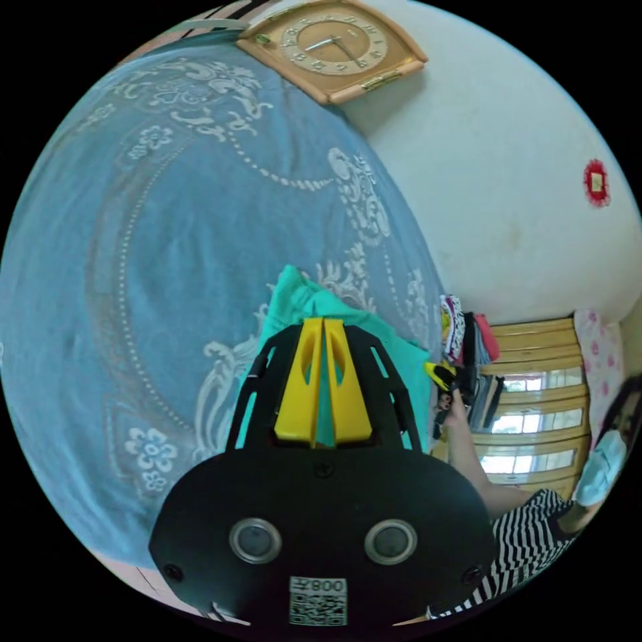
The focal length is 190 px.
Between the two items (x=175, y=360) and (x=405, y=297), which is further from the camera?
(x=405, y=297)

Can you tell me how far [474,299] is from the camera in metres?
1.320

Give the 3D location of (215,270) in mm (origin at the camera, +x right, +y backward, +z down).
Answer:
(-104, -156, -53)

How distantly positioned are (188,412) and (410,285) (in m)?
0.682

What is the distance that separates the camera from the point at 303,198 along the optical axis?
253mm

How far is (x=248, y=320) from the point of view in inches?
7.12

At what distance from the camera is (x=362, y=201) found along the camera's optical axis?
40.1 cm

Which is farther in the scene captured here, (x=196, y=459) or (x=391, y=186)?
(x=391, y=186)

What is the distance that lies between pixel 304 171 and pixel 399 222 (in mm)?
466

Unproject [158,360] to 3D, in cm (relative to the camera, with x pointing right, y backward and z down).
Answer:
(-13.3, -11.3, 2.7)

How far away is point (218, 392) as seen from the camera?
0.149 meters

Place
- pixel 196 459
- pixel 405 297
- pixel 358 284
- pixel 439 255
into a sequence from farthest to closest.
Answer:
pixel 439 255 → pixel 405 297 → pixel 358 284 → pixel 196 459

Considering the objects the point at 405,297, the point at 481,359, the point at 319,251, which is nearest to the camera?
the point at 319,251

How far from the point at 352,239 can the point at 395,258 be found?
0.763 ft

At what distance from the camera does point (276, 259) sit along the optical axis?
0.694 feet

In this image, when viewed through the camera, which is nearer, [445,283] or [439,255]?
[439,255]

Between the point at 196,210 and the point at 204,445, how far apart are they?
0.732 ft

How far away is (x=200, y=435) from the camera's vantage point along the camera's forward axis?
0.422ft

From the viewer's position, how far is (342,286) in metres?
0.307

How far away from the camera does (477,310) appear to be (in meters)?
1.454

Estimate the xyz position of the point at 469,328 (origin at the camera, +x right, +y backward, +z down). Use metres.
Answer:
(1.207, -1.280, 0.022)

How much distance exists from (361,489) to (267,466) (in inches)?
1.14

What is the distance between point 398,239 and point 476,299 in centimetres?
133.8
